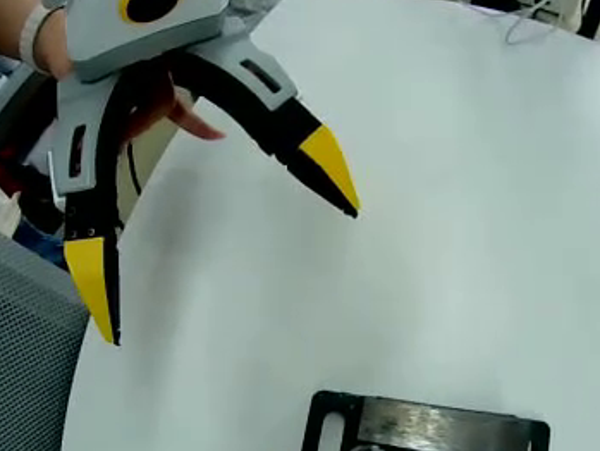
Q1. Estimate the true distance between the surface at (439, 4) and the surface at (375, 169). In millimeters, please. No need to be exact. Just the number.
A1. 344

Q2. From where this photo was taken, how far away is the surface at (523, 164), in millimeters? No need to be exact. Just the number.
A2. 244

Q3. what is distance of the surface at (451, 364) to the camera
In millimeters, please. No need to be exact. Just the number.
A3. 178

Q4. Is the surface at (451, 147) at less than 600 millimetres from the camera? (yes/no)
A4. Yes.

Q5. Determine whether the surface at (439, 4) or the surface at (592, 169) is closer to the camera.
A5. surface at (592, 169)

